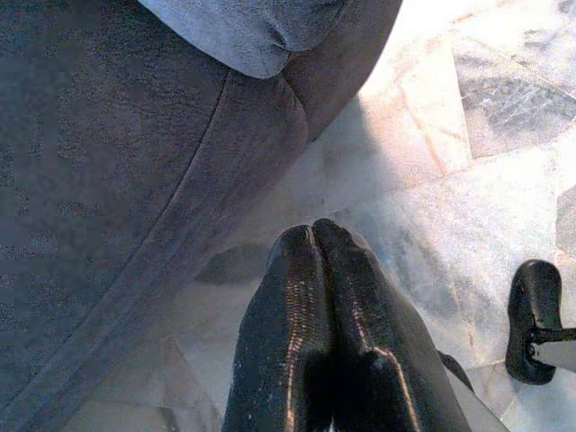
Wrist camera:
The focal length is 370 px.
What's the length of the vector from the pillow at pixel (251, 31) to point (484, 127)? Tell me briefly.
The straight-line distance between the pillow at pixel (251, 31) and point (484, 127) is 22.7 in.
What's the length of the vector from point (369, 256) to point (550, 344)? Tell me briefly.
The straight-line distance between point (369, 256) and point (550, 344) is 23.9 in.
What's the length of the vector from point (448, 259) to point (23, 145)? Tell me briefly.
The straight-line distance between point (448, 259) and point (23, 145) is 23.5 in.
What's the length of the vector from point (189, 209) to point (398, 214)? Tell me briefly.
The straight-line distance between point (189, 209) and point (398, 214) is 18.2 in.
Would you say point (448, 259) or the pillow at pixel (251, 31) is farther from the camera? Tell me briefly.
Of the two, point (448, 259) and the pillow at pixel (251, 31), the farther is point (448, 259).
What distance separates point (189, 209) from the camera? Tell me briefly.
Seen from the camera, point (189, 209) lies at a depth of 9.8 in.
